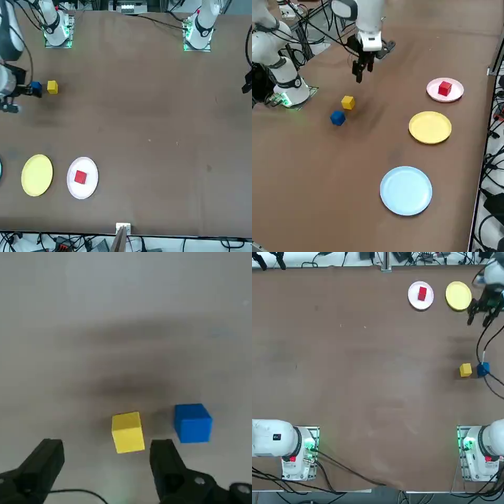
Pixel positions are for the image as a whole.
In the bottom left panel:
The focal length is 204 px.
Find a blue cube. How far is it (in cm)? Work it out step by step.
Pixel: (193, 422)
Endpoints: (193, 403), (193, 442)
Size in pixels = 442 − 403 = 39 px
Real size ≈ 6.7 cm
Depth = focal length × real size ÷ size in pixels = 204 × 6.7 ÷ 39 = 35.0 cm
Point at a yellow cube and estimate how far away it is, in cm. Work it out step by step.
Pixel: (128, 431)
Endpoints: (124, 413), (130, 452)
Size in pixels = √((130 − 124)² + (452 − 413)²) = 39 px
Real size ≈ 6.7 cm
Depth = focal length × real size ÷ size in pixels = 204 × 6.7 ÷ 39 = 35.0 cm
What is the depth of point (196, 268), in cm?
28.2
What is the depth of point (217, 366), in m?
0.341
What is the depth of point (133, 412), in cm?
37.2
